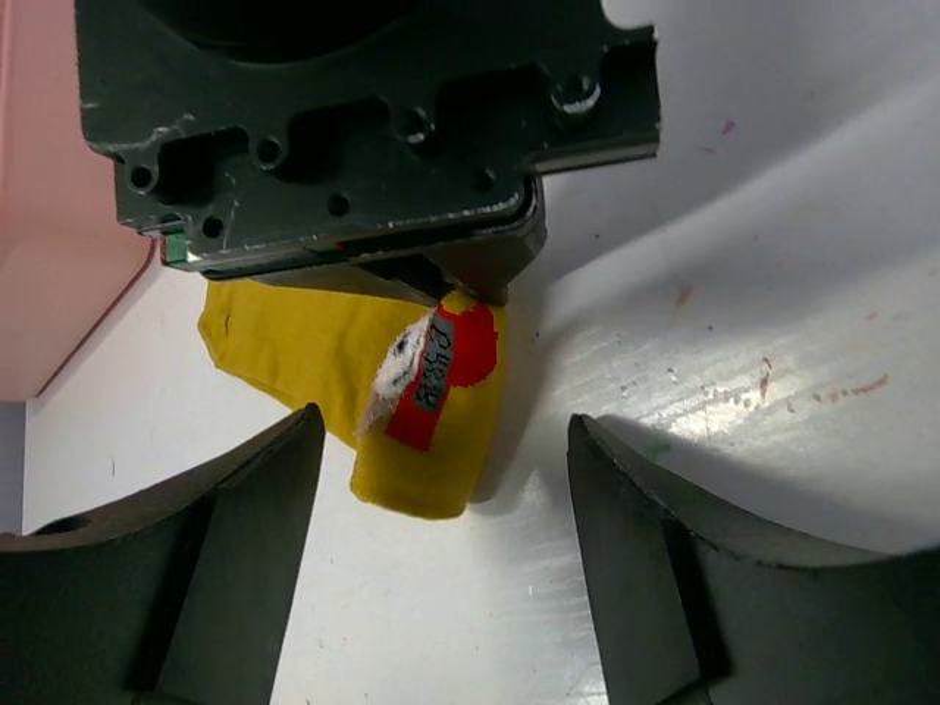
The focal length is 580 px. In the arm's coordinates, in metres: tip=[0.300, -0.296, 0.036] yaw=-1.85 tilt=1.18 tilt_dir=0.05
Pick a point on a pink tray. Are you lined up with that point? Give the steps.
Pink tray: at (69, 260)
Going straight down, the gripper lands at: (469, 426)
Gap right in the picture ≈ -0.296 m
Gap up in the picture ≈ 0.108 m
Picture right, in the arm's axes = (cos(yaw), sin(yaw)) = (cos(-1.85), sin(-1.85)) = (-0.276, -0.961)
Picture up, in the arm's axes = (-sin(yaw), cos(yaw)) = (0.961, -0.276)
Move = gap right · picture right + gap up · picture up = -0.296 · (-0.276, -0.961) + 0.108 · (0.961, -0.276) = (0.185, 0.255) m
Target = tip + move = (0.300, -0.296) + (0.185, 0.255) = (0.485, -0.041) m
Length of the move = √(0.185² + 0.255²) = 0.315 m
Lined up (within 0.02 m)? 0.315 ≥ 0.02, so no
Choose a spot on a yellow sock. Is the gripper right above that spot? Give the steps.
Yellow sock: at (304, 345)
Going straight down, the gripper lands at: (469, 426)
Gap right in the picture ≈ -0.096 m
Gap up in the picture ≈ 0.036 m
Picture right, in the arm's axes = (cos(yaw), sin(yaw)) = (cos(-1.85), sin(-1.85)) = (-0.276, -0.961)
Picture up, in the arm's axes = (-sin(yaw), cos(yaw)) = (0.961, -0.276)
Move = gap right · picture right + gap up · picture up = -0.096 · (-0.276, -0.961) + 0.036 · (0.961, -0.276) = (0.061, 0.082) m
Target = tip + move = (0.300, -0.296) + (0.061, 0.082) = (0.361, -0.214) m
Length of the move = √(0.061² + 0.082²) = 0.102 m
Lined up (within 0.02 m)? 0.102 ≥ 0.02, so no
